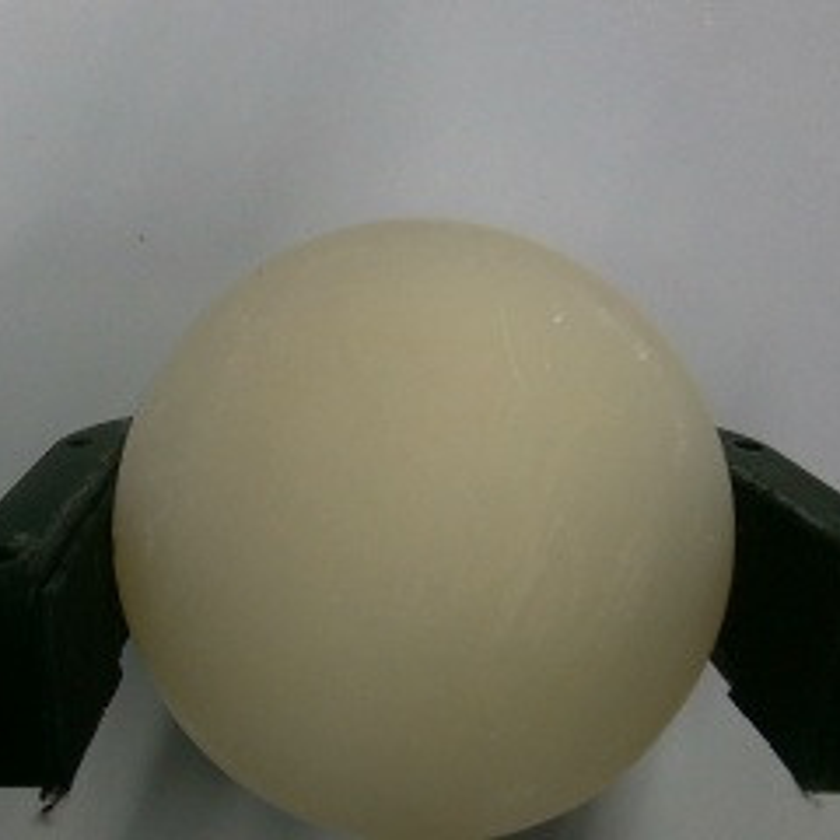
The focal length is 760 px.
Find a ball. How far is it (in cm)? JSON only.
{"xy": [425, 498], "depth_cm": 6.9}
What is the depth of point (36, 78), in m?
0.123
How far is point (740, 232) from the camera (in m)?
0.118
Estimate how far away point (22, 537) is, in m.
0.069
